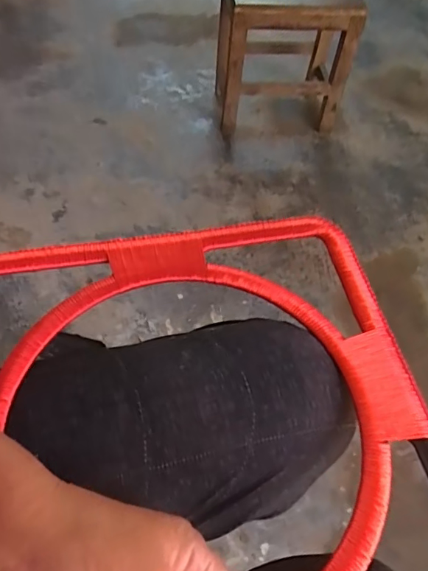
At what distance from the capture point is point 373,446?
0.989ft

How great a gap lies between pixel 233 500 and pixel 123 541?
0.352ft

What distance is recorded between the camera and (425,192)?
1.057 metres

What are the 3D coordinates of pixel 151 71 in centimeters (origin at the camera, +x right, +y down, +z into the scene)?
(-16.3, -55.7, 122.1)

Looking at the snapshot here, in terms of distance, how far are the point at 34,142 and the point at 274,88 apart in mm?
574

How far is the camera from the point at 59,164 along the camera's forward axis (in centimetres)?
103.9

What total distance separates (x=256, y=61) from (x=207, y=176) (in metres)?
0.336

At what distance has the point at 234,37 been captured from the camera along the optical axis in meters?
0.937

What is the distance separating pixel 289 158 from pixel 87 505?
3.244 ft

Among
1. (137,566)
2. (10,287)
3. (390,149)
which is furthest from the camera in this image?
(390,149)

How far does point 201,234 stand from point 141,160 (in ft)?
2.306

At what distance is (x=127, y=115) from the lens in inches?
44.18

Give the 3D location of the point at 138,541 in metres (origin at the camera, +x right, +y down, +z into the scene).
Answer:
(-0.038, 0.130, 0.229)

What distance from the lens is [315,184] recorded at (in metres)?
1.062

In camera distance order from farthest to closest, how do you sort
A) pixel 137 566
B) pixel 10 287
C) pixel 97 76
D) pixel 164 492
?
pixel 97 76, pixel 10 287, pixel 164 492, pixel 137 566

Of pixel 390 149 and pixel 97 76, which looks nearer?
pixel 390 149

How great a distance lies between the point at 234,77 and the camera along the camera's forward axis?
1.024 m

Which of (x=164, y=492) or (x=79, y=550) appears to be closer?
(x=79, y=550)

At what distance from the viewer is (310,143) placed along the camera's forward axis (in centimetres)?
117.0

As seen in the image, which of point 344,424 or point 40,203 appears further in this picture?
point 40,203

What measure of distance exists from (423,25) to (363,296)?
1557mm

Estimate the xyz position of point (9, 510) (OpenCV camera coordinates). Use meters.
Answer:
(-0.103, 0.113, 0.227)

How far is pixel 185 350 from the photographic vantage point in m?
0.327
